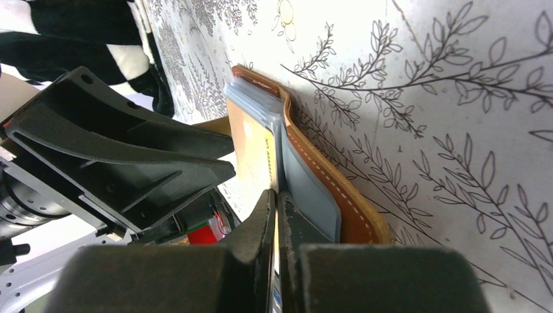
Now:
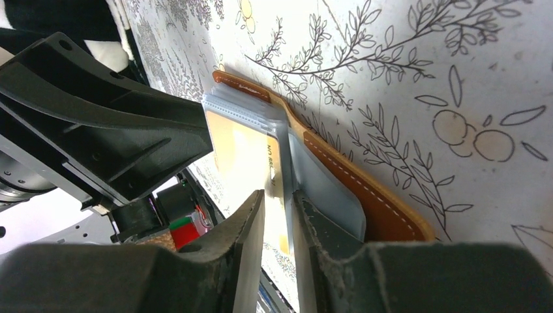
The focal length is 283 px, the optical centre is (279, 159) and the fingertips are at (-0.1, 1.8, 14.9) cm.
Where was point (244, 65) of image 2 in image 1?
[279, 75]
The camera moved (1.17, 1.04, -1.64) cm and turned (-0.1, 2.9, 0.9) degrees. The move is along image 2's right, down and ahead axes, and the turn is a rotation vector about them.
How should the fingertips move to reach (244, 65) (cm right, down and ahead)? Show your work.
In image 1: (279, 75)
Lens distortion: small
Corrected for the turn = (279, 75) rotated by (0.1, -2.9, -0.9) degrees = (263, 74)
Disparity in x = 263 - 244 = 19 px
Pixels from centre = 263 - 279 = -16 px
Depth = (focal length * move right - pixels from centre * move ahead) / disparity = (283 * 1.17 - (-16) * (-1.64)) / 19 = (331.11 - 26.24) / 19 = 304.87 / 19 = 16.0 cm
Right of the camera = (x - centre x) * depth / focal length = (244 - 279) * 16.0 / 283 = -2.0 cm
Down from the camera = (y - centre y) * depth / focal length = (65 - 159) * 16.0 / 283 = -5.3 cm
From the fingertips = (right, down, depth) - fingertips = (-2.0, -5.3, 16.0) - (-0.1, 1.8, 14.9) = (-1.9, -7.1, 1.1) cm
Would closing now pinch that exact spot? no
